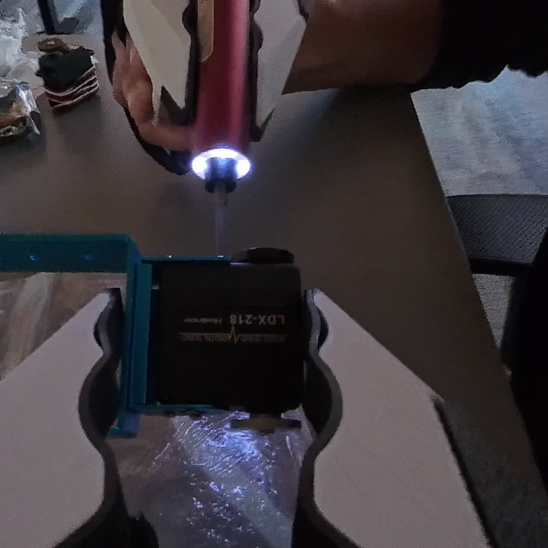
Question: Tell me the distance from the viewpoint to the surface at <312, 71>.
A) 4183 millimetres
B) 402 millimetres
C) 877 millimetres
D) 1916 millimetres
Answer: B

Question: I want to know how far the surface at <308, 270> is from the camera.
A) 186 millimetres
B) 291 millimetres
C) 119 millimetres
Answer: B

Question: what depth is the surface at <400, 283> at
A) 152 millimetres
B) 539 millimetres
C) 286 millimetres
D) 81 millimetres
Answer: C

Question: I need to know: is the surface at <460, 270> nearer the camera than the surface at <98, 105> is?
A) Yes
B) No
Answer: A

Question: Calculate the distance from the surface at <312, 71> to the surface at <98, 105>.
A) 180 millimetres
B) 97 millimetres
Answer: A

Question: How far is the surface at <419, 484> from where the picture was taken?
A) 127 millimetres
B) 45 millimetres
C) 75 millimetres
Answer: C

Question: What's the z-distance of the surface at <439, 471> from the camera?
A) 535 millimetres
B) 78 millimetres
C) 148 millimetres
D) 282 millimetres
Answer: B

